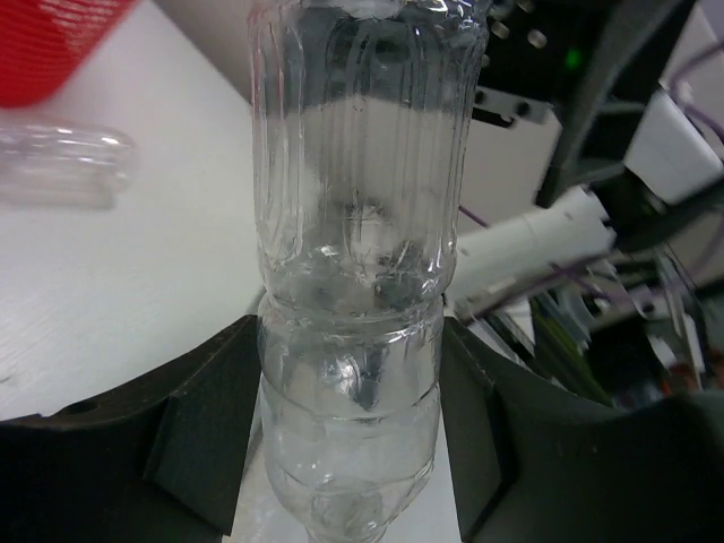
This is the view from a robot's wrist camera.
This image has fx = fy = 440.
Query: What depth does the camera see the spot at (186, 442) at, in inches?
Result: That's 3.4 in.
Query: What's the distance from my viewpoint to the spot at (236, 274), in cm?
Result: About 51.0 cm from the camera.
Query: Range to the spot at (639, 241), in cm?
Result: Somewhere near 46.6 cm.
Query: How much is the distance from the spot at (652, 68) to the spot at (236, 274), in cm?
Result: I'd say 44.2 cm.
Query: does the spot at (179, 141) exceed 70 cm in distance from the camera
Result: No.
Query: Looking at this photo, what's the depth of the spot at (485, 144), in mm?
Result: 728 mm from the camera.
